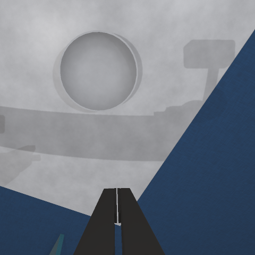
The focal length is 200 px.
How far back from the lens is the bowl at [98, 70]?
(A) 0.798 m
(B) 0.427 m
B

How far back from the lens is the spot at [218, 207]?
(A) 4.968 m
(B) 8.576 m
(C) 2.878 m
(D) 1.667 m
D

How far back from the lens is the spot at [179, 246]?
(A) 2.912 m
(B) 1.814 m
B

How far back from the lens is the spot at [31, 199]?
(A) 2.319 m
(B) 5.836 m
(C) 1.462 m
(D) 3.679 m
C

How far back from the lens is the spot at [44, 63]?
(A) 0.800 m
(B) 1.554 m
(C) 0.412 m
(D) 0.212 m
C

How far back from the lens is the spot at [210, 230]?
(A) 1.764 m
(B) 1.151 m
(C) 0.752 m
A

